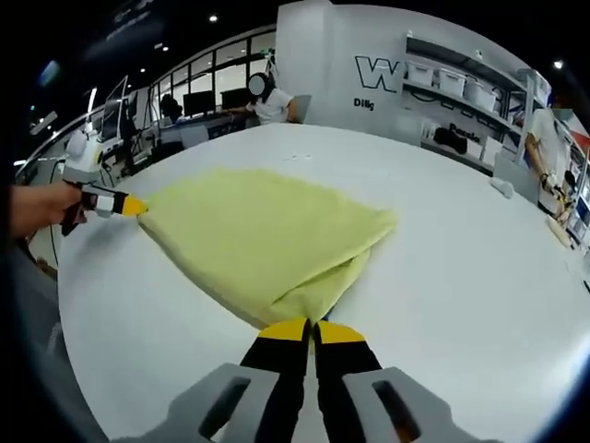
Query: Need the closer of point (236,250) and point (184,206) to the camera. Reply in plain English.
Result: Looking at point (236,250) and point (184,206), what sits nearer the lens is point (236,250).
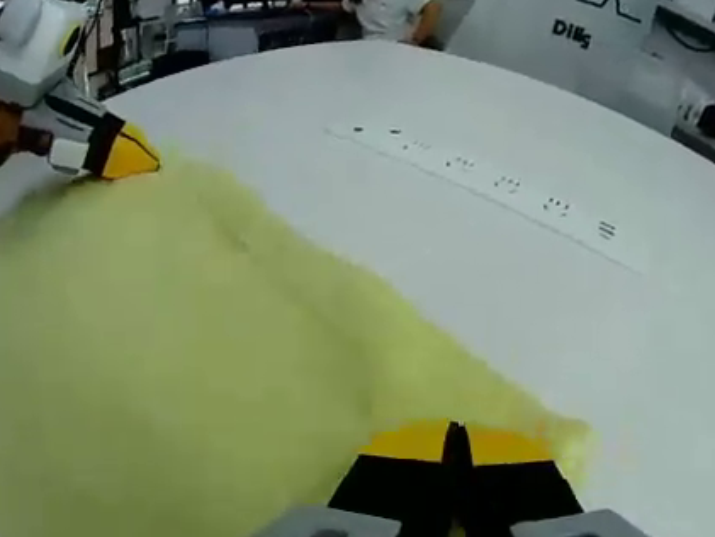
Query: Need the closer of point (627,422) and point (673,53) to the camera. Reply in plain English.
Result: Looking at point (627,422) and point (673,53), what sits nearer the lens is point (627,422).
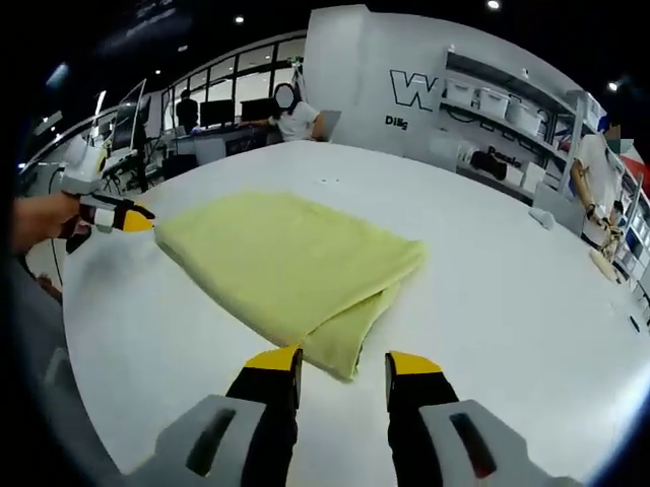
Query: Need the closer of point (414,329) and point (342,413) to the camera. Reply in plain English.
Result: Looking at point (414,329) and point (342,413), what sits nearer the lens is point (342,413).
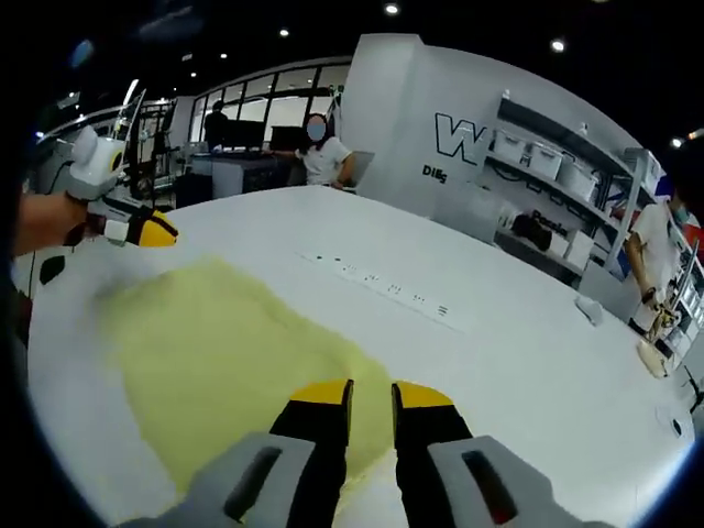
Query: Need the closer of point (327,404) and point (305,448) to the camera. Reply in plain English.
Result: Looking at point (327,404) and point (305,448), what sits nearer the lens is point (305,448).
